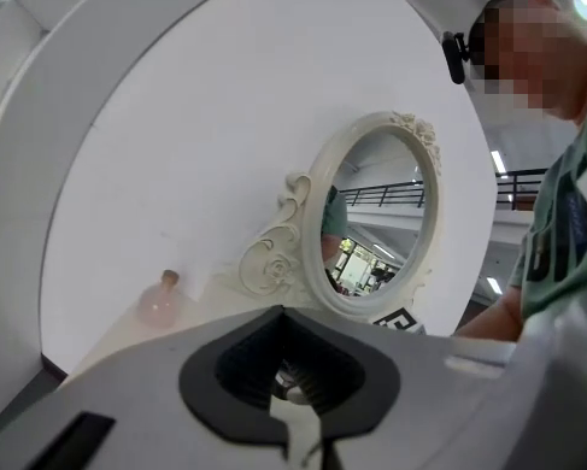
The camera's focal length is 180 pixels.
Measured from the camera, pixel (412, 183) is 24 inches away.
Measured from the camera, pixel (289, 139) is 17 inches away.
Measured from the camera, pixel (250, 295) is 17 inches away.
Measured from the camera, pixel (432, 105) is 22 inches away.
